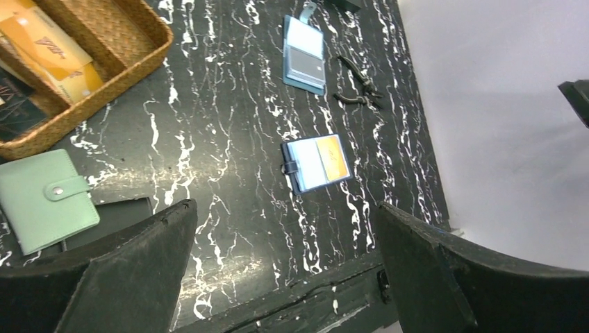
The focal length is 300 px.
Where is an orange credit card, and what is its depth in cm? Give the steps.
Pixel: (328, 143)
Edges: (326, 137), (338, 178)
Span in the image = sqrt((338 - 326)^2 + (178 - 137)^2) = 43 px
Physical span: about 8.8 cm
Depth = focal length * physical span / span in the image = 300 * 8.8 / 43 = 61.4 cm
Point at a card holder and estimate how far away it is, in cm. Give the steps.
Pixel: (50, 211)
Edges: (28, 157), (63, 238)
Span in the image = sqrt((63 - 28)^2 + (238 - 157)^2) = 88 px
Physical span: about 10.4 cm
Depth = focal length * physical span / span in the image = 300 * 10.4 / 88 = 35.5 cm
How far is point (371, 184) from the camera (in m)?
0.697
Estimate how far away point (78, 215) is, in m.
0.350
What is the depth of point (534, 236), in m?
0.727
